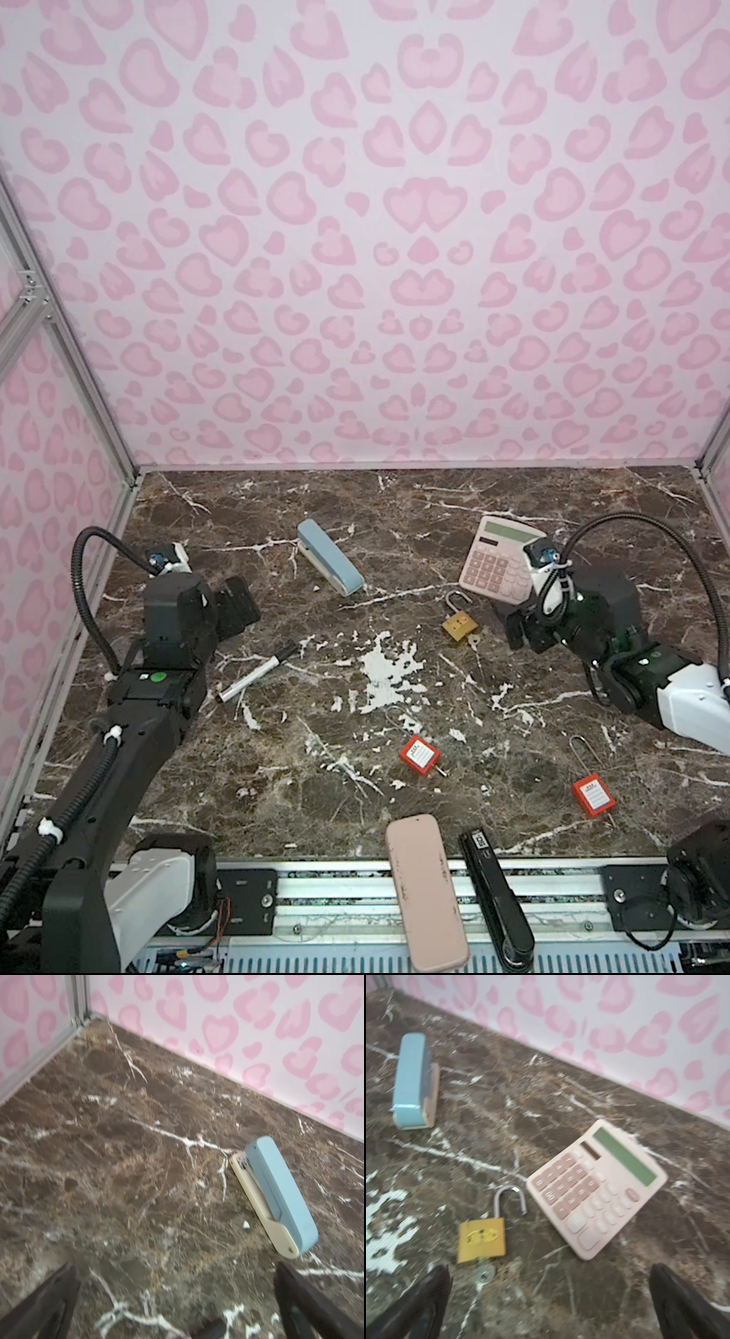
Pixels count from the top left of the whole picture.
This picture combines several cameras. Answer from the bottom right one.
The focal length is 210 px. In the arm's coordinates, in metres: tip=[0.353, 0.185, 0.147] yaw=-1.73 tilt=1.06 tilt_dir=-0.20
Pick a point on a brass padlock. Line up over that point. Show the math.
Brass padlock: pixel (482, 1240)
Spot straight below the gripper: (536, 1294)
Gap right in the picture ≈ -0.060 m
Gap up in the picture ≈ 0.045 m
Picture right, in the arm's axes = (cos(yaw), sin(yaw)) = (cos(-1.73), sin(-1.73)) = (-0.159, -0.987)
Picture up, in the arm's axes = (-sin(yaw), cos(yaw)) = (0.987, -0.159)
Move = gap right · picture right + gap up · picture up = -0.060 · (-0.159, -0.987) + 0.045 · (0.987, -0.159) = (0.054, 0.052) m
Target = tip + move = (0.353, 0.185) + (0.054, 0.052) = (0.407, 0.237) m
Distance to move = √(0.054² + 0.052²) = 0.075 m
Already lined up (within 0.02 m)? 0.075 ≥ 0.02, so no
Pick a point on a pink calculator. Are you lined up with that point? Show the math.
Pink calculator: pixel (597, 1187)
Spot straight below the gripper: (536, 1294)
Gap right in the picture ≈ 0.073 m
Gap up in the picture ≈ 0.106 m
Picture right, in the arm's axes = (cos(yaw), sin(yaw)) = (cos(-1.73), sin(-1.73)) = (-0.159, -0.987)
Picture up, in the arm's axes = (-sin(yaw), cos(yaw)) = (0.987, -0.159)
Move = gap right · picture right + gap up · picture up = 0.073 · (-0.159, -0.987) + 0.106 · (0.987, -0.159) = (0.093, -0.089) m
Target = tip + move = (0.353, 0.185) + (0.093, -0.089) = (0.446, 0.096) m
Distance to move = √(0.093² + (-0.089)²) = 0.129 m
Lined up (within 0.02 m)? 0.129 ≥ 0.02, so no
